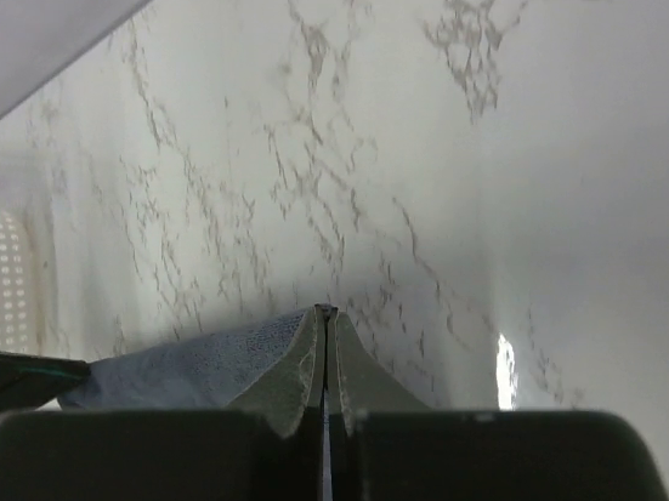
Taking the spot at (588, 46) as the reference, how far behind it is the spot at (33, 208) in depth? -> 0.320 m
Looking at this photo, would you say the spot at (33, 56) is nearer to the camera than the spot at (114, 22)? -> nope
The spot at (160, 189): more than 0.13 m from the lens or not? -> yep
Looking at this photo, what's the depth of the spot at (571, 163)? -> 0.162 m
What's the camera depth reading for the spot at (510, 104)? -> 0.174 m
